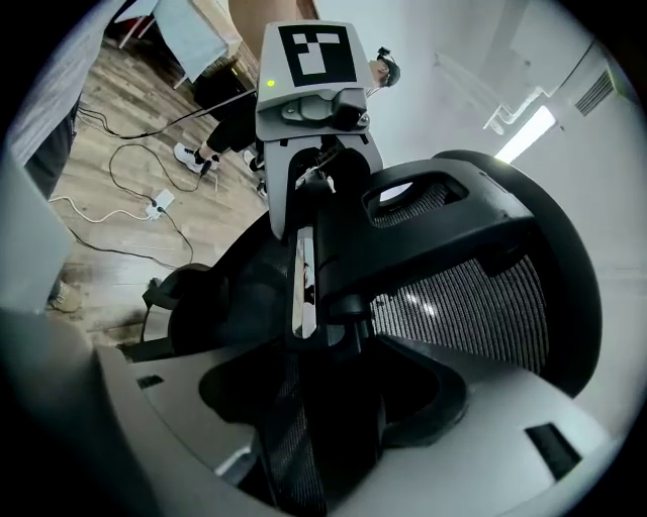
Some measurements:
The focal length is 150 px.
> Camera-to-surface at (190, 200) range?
52.8 in
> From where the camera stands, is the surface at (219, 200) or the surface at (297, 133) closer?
the surface at (297, 133)
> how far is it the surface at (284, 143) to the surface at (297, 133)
0.6 in
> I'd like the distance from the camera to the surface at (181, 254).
45.2 in
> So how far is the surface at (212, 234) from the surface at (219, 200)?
22.5 in
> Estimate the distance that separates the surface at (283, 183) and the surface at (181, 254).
66.1 in
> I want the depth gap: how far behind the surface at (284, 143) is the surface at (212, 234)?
57.4 in
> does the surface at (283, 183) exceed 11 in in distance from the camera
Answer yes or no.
no
